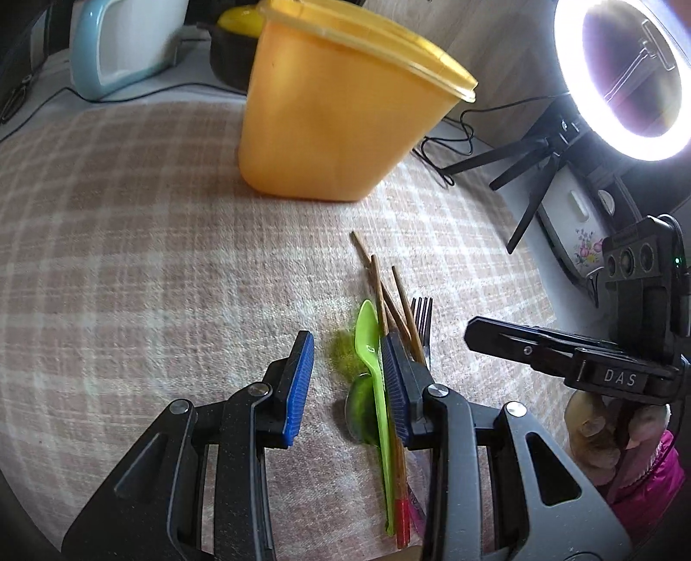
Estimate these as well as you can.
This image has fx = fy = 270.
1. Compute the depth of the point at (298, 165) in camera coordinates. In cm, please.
I'd say 16.9 cm.
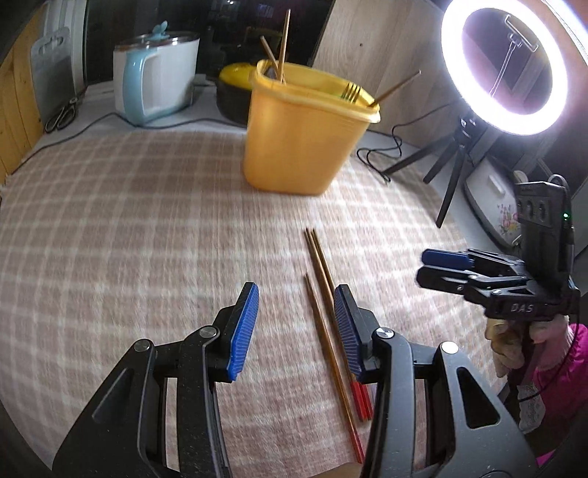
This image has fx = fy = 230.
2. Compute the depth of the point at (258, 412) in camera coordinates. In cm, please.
I'd say 14.2 cm.
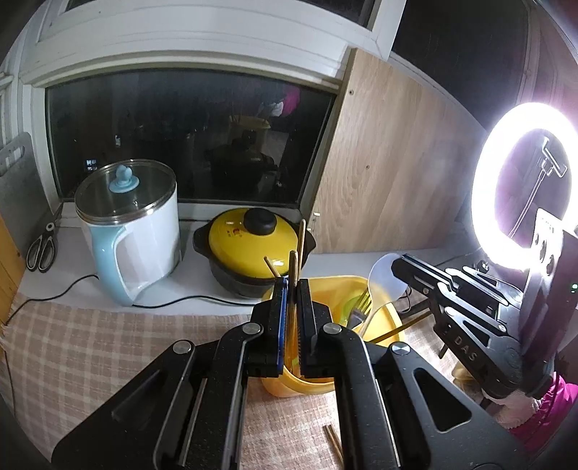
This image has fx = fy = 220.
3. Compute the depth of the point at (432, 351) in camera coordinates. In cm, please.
I'd say 32.9 cm.
